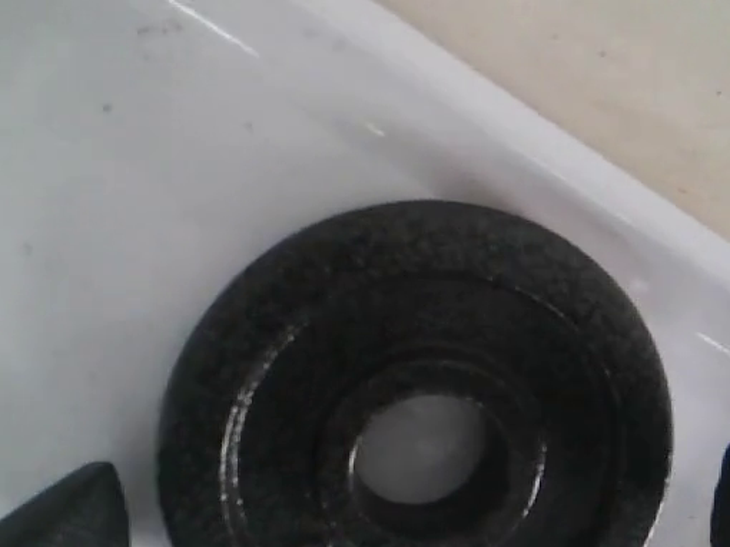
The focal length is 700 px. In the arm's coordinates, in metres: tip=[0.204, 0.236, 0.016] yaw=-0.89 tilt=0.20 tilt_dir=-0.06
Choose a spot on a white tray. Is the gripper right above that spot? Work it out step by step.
White tray: pixel (152, 139)
Going straight down, the gripper lands at: (418, 476)
Offset right in the image ≈ -0.046 m
Offset up in the image ≈ 0.061 m
Image right, in the arm's axes = (cos(yaw), sin(yaw)) = (cos(-0.89), sin(-0.89)) = (0.629, -0.777)
Image up, in the arm's axes = (-sin(yaw), cos(yaw)) = (0.777, 0.629)
Move = offset right · image right + offset up · image up = -0.046 · (0.629, -0.777) + 0.061 · (0.777, 0.629) = (0.018, 0.074) m
Goal = tip + move = (0.204, 0.236) + (0.018, 0.074) = (0.222, 0.310) m
Length of the move = √(0.018² + 0.074²) = 0.076 m
Lined up (within 0.02 m)? 0.076 ≥ 0.02, so no
